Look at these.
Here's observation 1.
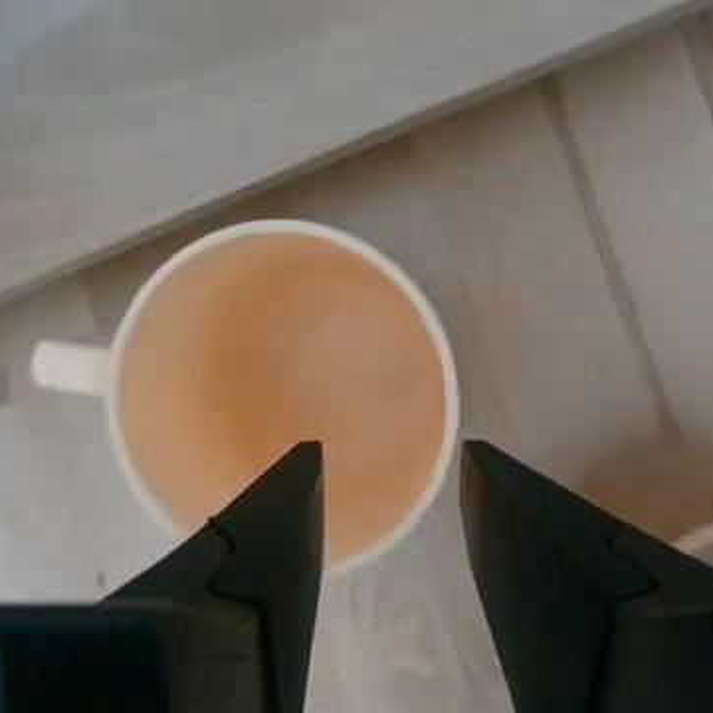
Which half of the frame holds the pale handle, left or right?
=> left
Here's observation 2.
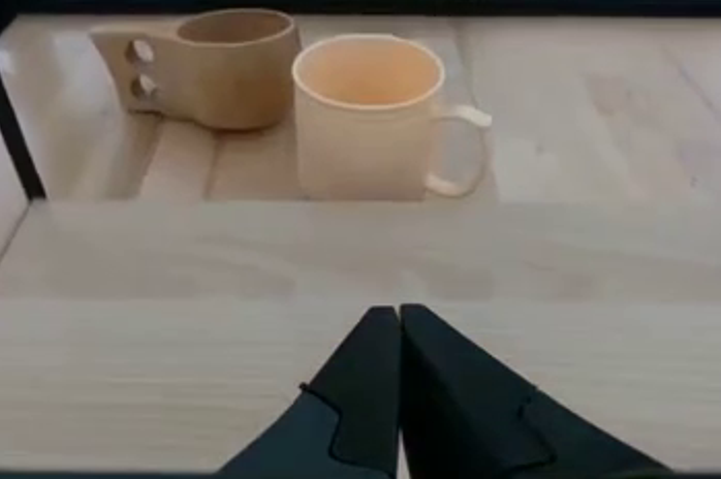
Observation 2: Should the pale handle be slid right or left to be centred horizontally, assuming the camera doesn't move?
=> left
